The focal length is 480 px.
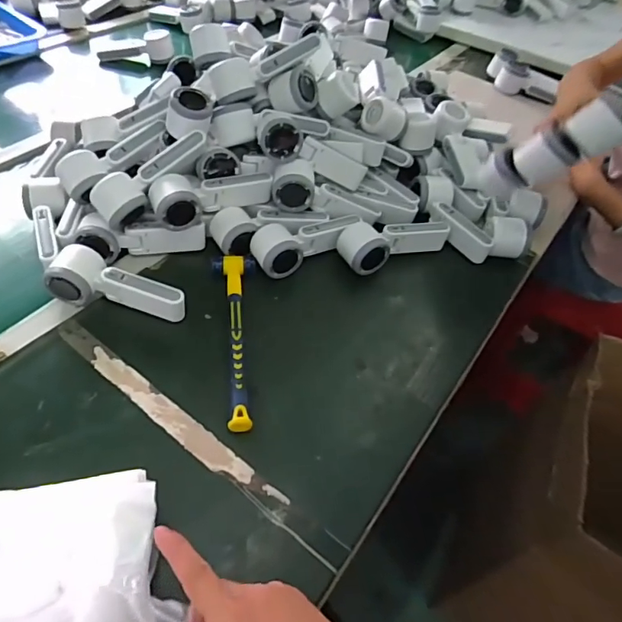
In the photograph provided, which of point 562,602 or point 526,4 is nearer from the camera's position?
point 562,602

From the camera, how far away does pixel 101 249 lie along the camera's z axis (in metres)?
0.604

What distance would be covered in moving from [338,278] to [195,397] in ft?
0.852

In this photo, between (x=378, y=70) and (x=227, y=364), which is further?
(x=378, y=70)

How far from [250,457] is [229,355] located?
0.115 metres

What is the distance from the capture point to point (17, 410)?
48.5 centimetres

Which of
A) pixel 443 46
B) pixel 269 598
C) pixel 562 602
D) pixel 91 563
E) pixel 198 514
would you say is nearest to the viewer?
pixel 269 598

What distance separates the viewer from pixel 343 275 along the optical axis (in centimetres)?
67.3

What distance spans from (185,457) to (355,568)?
688 mm

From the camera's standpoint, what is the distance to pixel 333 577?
1.431 ft

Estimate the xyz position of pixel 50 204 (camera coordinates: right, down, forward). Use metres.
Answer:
(-0.362, -0.149, 0.649)

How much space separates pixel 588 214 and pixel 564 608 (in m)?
0.668

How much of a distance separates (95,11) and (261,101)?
0.762 m

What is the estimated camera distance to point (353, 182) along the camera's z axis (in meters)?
0.711

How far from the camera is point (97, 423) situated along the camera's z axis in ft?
1.617

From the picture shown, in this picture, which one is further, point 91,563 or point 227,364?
point 227,364

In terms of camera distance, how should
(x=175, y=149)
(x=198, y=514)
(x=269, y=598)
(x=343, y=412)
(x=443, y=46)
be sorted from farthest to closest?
(x=443, y=46), (x=175, y=149), (x=343, y=412), (x=198, y=514), (x=269, y=598)

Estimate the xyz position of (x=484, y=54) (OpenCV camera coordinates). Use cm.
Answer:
(41.1, -61.3, 115.2)

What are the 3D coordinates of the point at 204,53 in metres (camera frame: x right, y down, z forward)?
(-0.163, -0.392, 0.711)

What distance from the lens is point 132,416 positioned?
0.503 m

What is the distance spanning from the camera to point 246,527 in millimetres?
454

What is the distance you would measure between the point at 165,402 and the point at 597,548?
21.60 inches

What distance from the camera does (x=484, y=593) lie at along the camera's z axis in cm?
105.9
